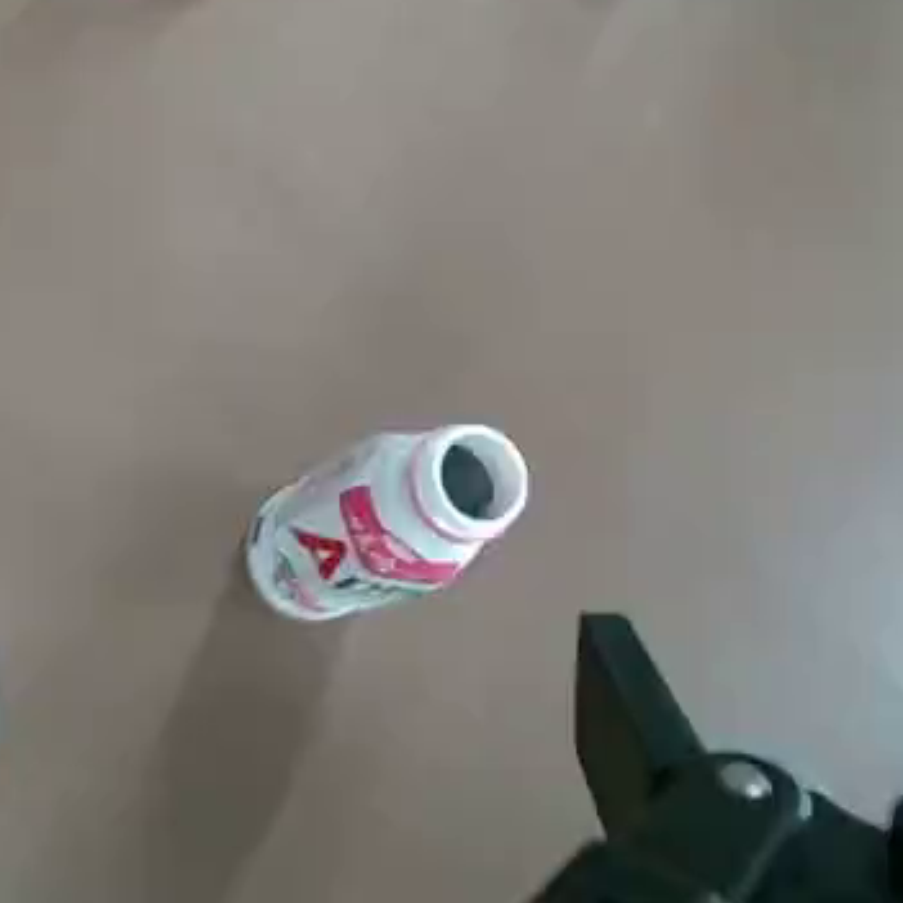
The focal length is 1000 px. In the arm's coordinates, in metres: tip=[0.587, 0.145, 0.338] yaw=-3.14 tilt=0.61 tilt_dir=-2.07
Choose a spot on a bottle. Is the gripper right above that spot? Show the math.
Bottle: at (384, 518)
Where the gripper would land: (100, 693)
Offset right in the image ≈ 0.079 m
Offset up in the image ≈ 0.055 m
Image right, in the arm's axes = (cos(yaw), sin(yaw)) = (cos(-3.14), sin(-3.14)) = (-1.000, -0.002)
Image up, in the arm's axes = (-sin(yaw), cos(yaw)) = (0.002, -1.000)
Move = offset right × image right + offset up × image up = 0.079 × (-1.000, -0.002) + 0.055 × (0.002, -1.000) = (-0.079, -0.055) m
New position = tip + move = (0.587, 0.145) + (-0.079, -0.055) = (0.508, 0.090) m
Length of the move = √((-0.079)² + (-0.055)²) = 0.096 m
Lined up (within 0.02 m)? 0.096 ≥ 0.02, so no
